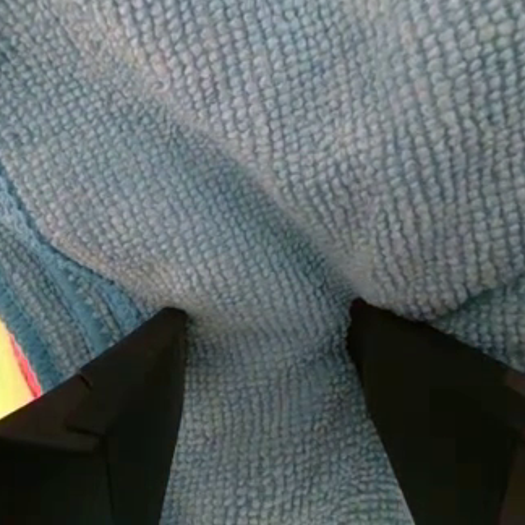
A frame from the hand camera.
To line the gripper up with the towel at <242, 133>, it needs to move 8mm left.
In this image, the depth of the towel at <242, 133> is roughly 84mm.
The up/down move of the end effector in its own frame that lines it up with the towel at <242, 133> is 43mm up.
